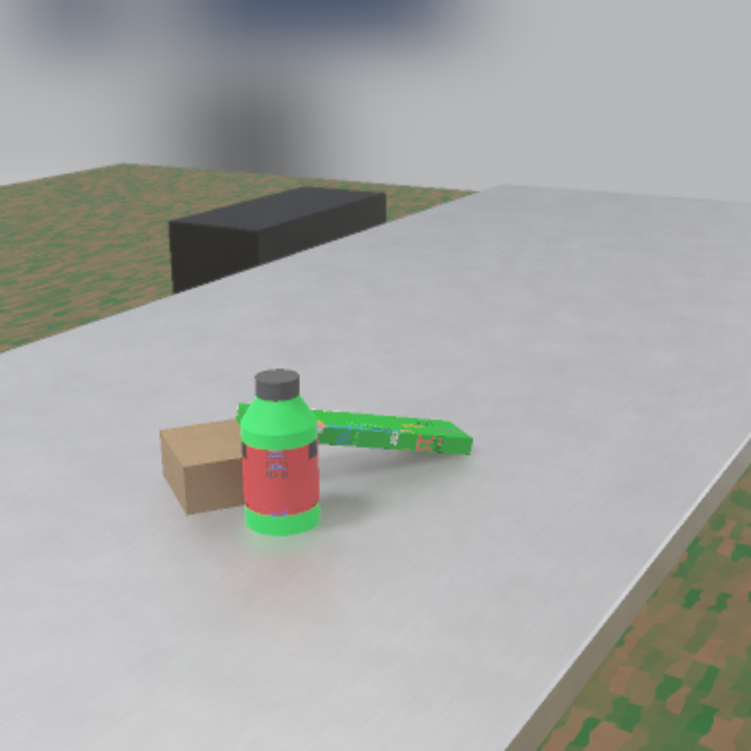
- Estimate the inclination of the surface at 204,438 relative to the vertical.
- Roughly 90°
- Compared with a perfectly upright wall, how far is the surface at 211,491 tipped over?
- Roughly 0°
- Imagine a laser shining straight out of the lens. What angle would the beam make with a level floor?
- Roughly 19°
